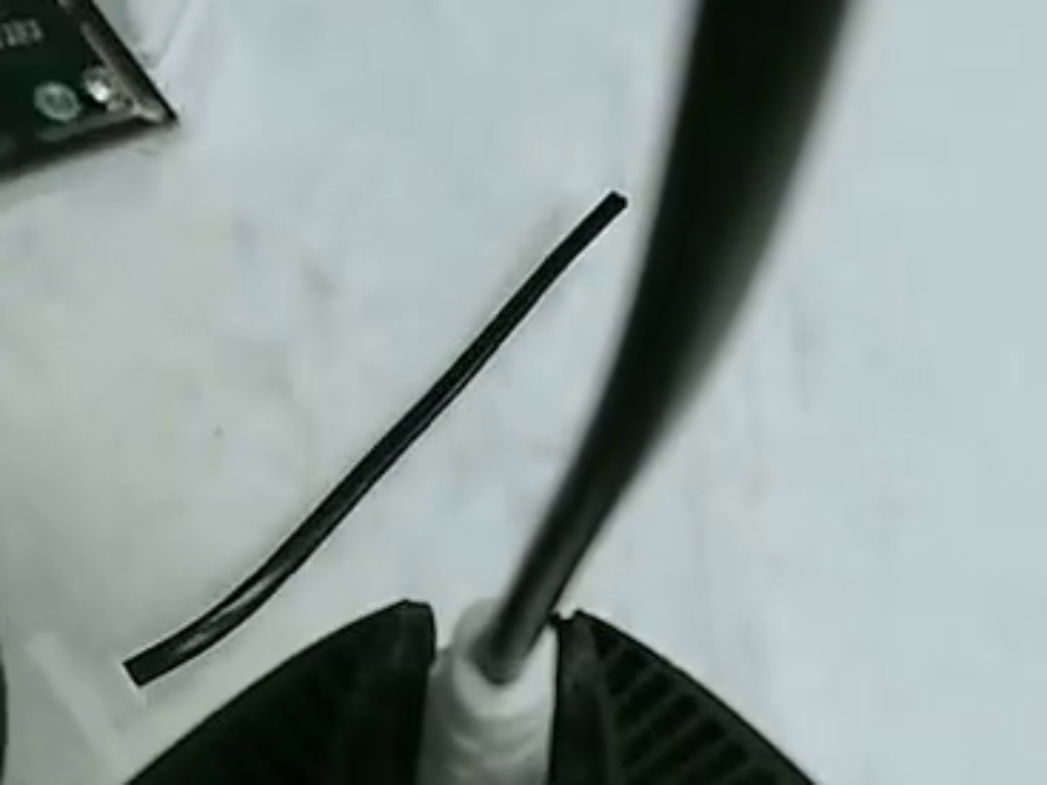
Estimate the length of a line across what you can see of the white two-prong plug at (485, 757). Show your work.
Actual size ≈ 1.3 cm
Edge pixels: (419, 747), (549, 767)
Size in pixels = √((549 − 419)² + (767 − 747)²) = 132 px
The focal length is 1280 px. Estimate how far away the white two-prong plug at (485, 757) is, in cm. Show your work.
Distance from the camera = focal length × actual size ÷ size in pixels = 1280 × 1.3 ÷ 132 = 12.6 cm
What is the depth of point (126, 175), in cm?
25.2
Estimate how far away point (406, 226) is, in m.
0.25
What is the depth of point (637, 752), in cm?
11.3
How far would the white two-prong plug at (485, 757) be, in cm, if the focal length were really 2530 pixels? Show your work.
Distance from the camera = focal length × actual size ÷ size in pixels = 2530 × 1.3 ÷ 132 = 24.9 cm
